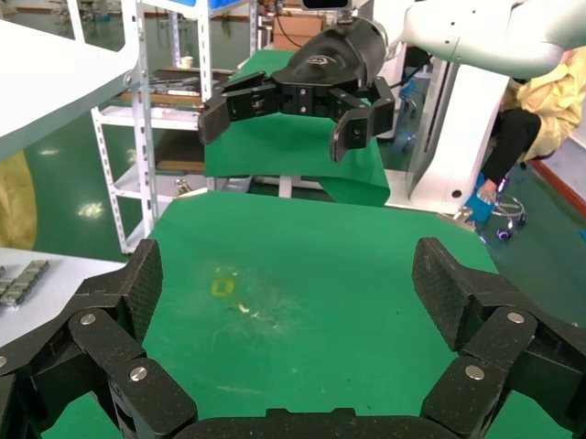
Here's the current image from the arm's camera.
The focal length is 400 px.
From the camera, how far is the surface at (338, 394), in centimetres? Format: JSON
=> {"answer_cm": 45.1}
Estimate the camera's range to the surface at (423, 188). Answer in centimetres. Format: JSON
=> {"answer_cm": 206.8}
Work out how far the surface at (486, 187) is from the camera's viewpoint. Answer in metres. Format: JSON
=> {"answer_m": 2.077}
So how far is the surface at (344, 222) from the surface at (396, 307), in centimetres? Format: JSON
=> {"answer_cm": 22.1}
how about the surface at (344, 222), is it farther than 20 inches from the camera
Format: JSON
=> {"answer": true}
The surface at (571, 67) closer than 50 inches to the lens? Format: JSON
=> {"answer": false}
